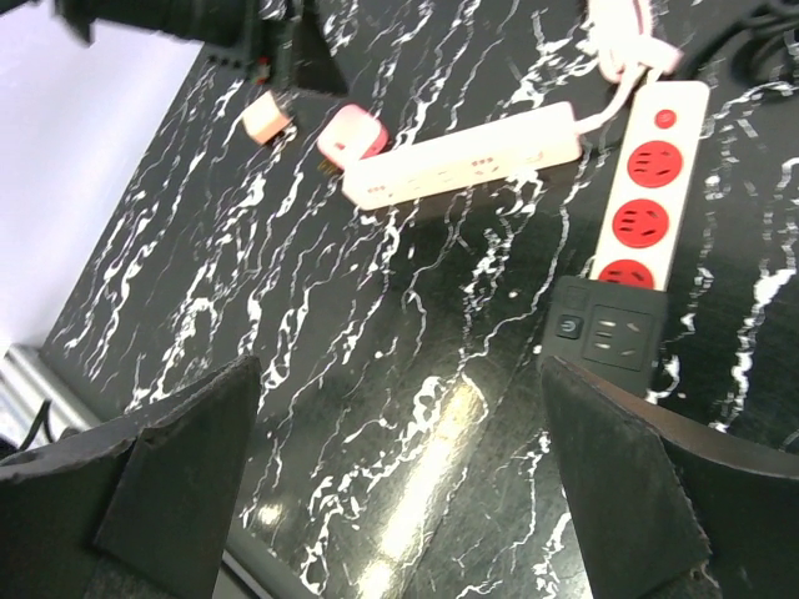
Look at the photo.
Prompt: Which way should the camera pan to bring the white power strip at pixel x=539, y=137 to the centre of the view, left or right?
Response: right

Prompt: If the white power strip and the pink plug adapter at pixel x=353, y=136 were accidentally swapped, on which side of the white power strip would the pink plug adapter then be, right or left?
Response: right

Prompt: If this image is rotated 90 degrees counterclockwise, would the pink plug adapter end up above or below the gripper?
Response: below

